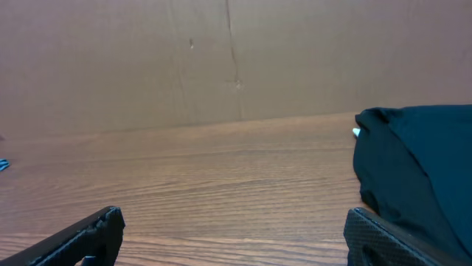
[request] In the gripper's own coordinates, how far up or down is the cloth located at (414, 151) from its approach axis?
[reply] down by 4.6 in
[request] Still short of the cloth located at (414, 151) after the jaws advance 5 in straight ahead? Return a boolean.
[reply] true
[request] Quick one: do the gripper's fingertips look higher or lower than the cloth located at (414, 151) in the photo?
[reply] lower
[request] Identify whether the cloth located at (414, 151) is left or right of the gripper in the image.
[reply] right
